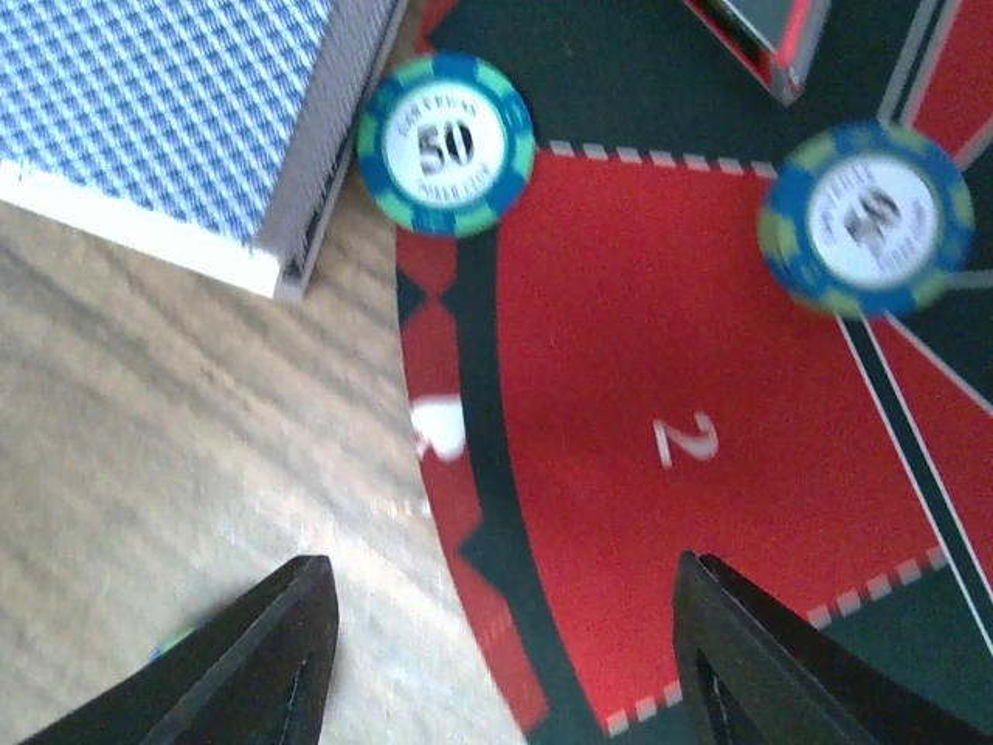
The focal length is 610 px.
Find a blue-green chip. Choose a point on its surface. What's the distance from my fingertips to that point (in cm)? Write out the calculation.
Where the fingertips would meet: at (503, 591), depth ≈ 9.5 cm
Blue-green chip: at (446, 132), depth ≈ 13.5 cm
Ahead = object depth - fingertip depth = 13.5 - 9.5 = 4.0 cm
Right of the fingertips ≈ -1.2 cm
Down from the fingertips ≈ -8.8 cm
Straight-line distance = √(ahead² + right² + down²) = √(4.0² + (-1.2)² + (-8.8)²) = 9.7 cm
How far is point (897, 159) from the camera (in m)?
0.125
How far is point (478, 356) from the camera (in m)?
0.140
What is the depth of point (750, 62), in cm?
13.3
